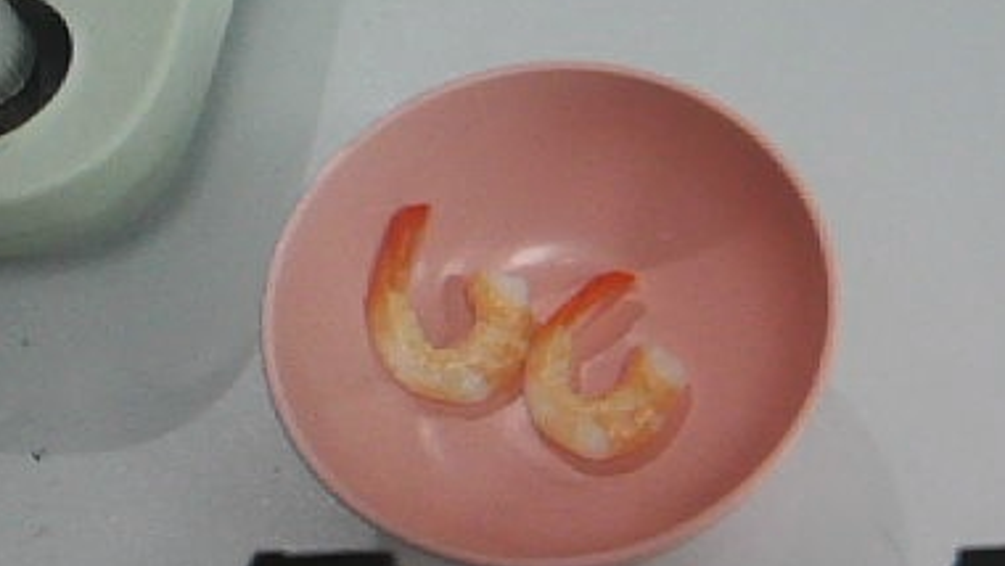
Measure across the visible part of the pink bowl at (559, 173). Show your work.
Physical size ≈ 13.1 cm
Edge pixels: (265, 318), (831, 318)
Apparent size = 831 − 265 = 566 px
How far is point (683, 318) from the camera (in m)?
0.349
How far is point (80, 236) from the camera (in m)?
0.347
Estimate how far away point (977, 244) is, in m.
0.378
